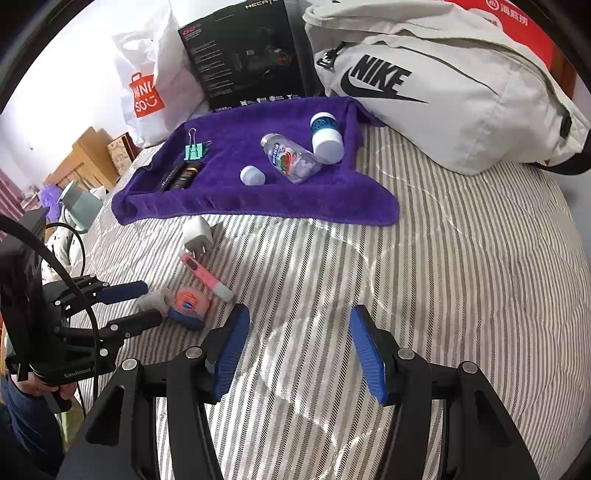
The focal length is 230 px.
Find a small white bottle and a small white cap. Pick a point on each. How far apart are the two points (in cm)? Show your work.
Small white bottle: pixel (327, 139), depth ≈ 22.2 cm
Small white cap: pixel (251, 175), depth ≈ 23.6 cm
Gap across the image ≈ 9.1 cm
Depth gap = 23.6 - 22.2 = 1.4 cm
Straight-line distance = √(gap across the image² + depth gap²) = √(9.1² + 1.4²) = 9.2 cm
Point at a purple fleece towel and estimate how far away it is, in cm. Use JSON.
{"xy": [339, 194], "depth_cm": 18.6}
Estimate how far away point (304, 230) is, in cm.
21.5
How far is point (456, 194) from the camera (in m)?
0.204
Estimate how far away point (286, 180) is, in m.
0.249
